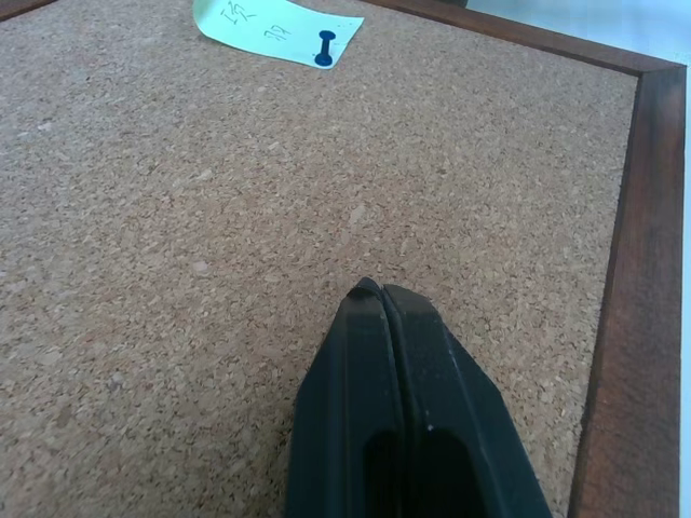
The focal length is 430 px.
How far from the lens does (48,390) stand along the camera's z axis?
0.088 meters

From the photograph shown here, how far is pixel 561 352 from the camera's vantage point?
0.102 m

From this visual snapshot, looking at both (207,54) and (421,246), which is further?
(207,54)

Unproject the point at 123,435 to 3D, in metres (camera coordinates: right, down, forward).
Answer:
(-0.044, 0.034, 0.084)

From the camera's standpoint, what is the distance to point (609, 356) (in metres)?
0.102

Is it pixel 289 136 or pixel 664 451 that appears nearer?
pixel 664 451

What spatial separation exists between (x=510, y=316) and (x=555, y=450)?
32 millimetres

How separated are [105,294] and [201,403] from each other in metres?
0.039

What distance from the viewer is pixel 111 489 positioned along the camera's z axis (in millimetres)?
78

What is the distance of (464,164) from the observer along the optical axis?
144 mm

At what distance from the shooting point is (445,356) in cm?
7.0

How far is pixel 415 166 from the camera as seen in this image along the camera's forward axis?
0.463 ft

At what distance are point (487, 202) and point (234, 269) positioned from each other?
0.260 feet

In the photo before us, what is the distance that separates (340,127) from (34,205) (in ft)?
0.320

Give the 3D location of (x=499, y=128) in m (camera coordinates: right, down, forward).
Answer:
(0.058, -0.050, 0.159)

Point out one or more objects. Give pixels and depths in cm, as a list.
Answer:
- dark pushpin [326,46]: 18.7 cm

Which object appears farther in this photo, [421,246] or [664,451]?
[421,246]

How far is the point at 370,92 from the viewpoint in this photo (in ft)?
0.553
